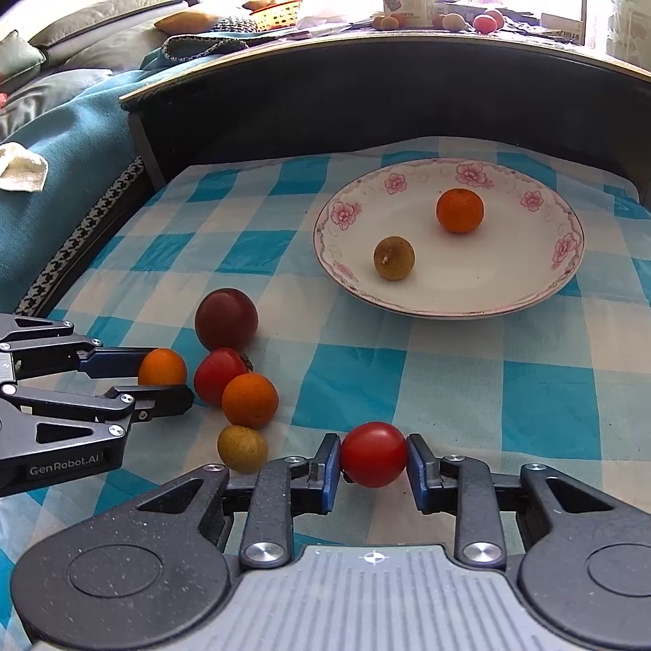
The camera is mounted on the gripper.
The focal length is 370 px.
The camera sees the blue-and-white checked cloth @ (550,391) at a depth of 19 cm.
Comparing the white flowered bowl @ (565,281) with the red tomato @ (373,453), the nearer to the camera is the red tomato.
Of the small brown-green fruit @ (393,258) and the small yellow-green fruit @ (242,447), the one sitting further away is the small brown-green fruit.
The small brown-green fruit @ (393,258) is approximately 3 cm in width.
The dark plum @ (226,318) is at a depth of 21 cm.
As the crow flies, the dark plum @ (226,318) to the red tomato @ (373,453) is 13 cm.
